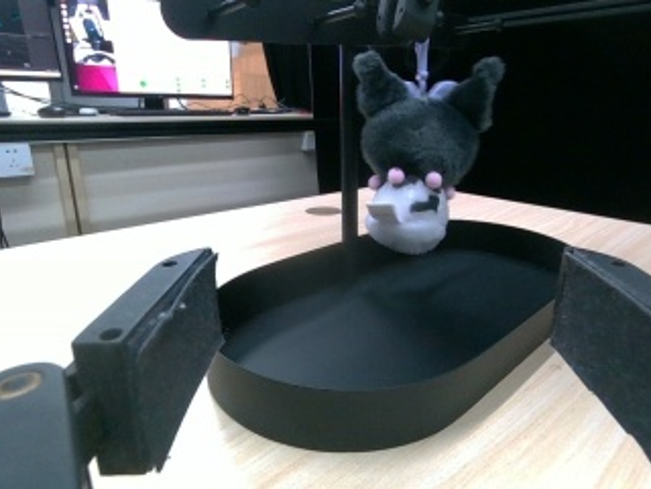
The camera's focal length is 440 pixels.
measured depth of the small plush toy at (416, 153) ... 289 millimeters
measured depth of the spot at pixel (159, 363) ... 71 millimeters
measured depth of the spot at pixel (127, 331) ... 64 millimeters
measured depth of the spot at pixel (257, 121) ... 1484 millimeters
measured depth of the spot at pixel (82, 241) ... 465 millimeters
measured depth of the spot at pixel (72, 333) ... 278 millimeters
